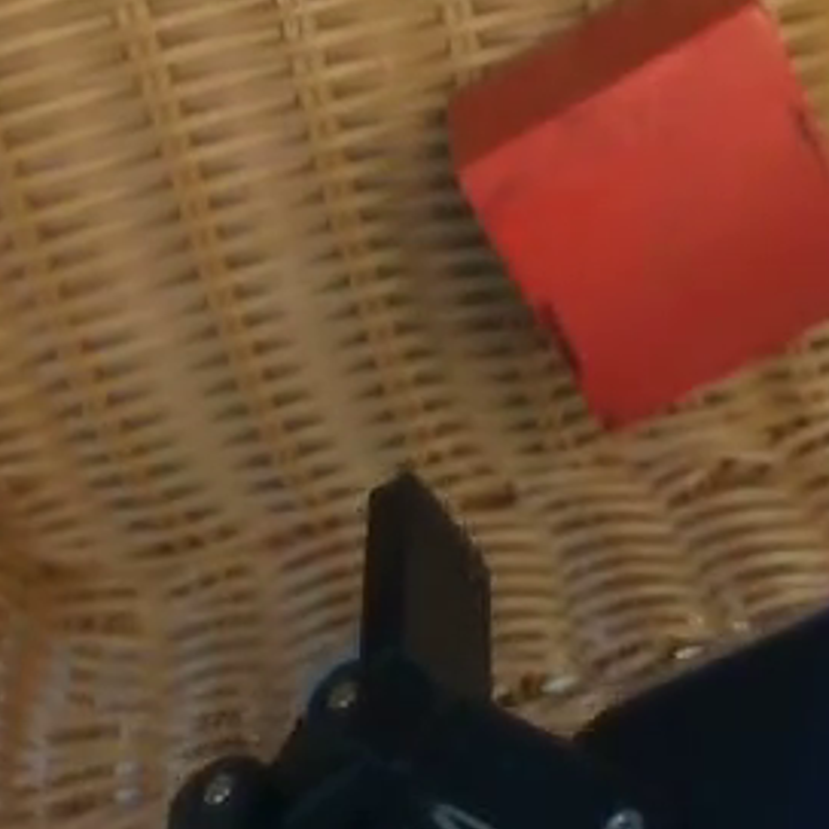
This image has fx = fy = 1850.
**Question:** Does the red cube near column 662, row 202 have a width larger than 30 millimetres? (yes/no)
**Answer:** Yes.

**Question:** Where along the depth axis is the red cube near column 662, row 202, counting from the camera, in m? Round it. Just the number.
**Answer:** 0.28

